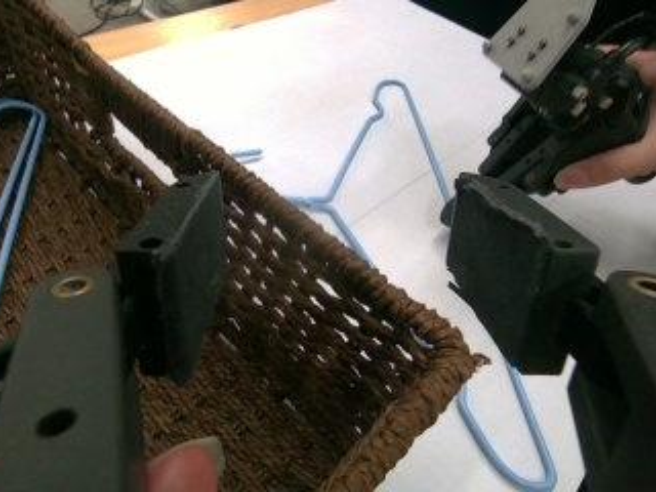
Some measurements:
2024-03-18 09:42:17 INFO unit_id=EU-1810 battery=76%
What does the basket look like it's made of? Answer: It seems to be made of woven wicker or a similar twisted fibre.
Which one is more in the foreground, the wicker basket @ (365, 298) or the spot at (650, 331)? Answer: the spot at (650, 331)
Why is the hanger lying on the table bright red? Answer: It's light blue, not red.
Tell me the distance from the viewpoint to the spot at (513, 341). No need to be exact. Answer: 0.09 m
Give the depth of the spot at (181, 411) relative to the camera. No need to be exact. Answer: 0.22 m
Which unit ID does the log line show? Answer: EU-1810
whats closer to the camera the spot at (132, 144) or the spot at (607, 296) Answer: the spot at (607, 296)
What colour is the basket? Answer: The basket is brown.
